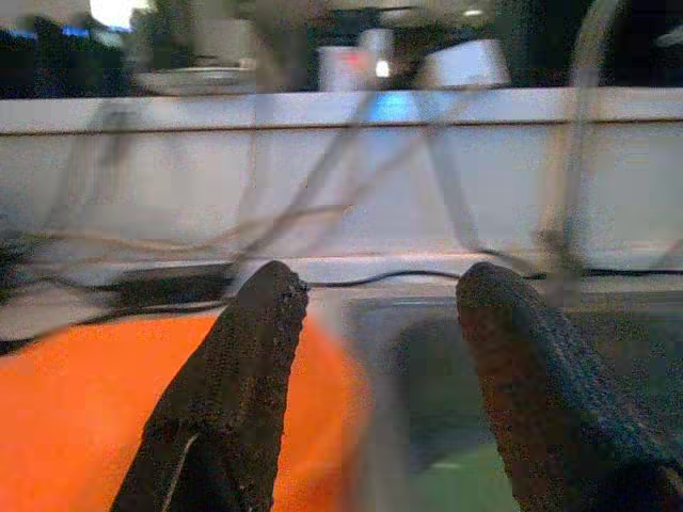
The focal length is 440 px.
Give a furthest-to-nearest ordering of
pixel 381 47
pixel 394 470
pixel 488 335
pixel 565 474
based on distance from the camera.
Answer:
pixel 381 47 → pixel 394 470 → pixel 488 335 → pixel 565 474

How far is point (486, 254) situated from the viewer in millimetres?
539

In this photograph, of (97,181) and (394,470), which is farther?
(97,181)

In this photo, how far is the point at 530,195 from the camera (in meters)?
0.524

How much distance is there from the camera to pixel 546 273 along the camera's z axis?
51.5 centimetres

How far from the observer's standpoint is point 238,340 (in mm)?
72

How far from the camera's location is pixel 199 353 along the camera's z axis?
70 millimetres

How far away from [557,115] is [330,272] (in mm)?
323

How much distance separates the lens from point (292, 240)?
1.764 ft

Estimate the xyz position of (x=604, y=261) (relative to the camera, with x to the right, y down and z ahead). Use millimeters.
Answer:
(334, 5, 558)

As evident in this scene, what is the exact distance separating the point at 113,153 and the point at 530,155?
49.8 centimetres

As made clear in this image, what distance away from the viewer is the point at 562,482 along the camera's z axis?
61mm

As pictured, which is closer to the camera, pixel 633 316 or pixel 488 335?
pixel 488 335

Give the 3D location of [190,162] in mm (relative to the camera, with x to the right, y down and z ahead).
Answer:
(-188, -114, 513)

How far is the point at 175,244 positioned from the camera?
0.533 metres

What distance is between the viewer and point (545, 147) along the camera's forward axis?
51.0 centimetres

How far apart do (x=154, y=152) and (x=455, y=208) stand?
36.9cm

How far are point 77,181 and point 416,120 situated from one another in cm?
41.2

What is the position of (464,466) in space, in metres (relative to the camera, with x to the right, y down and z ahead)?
(0.121, 0.216, 0.445)

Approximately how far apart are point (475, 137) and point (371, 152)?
0.124 meters

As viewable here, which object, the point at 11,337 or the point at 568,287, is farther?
the point at 568,287

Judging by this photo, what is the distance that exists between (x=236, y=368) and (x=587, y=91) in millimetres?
505

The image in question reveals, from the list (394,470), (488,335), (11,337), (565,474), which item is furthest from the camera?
(11,337)
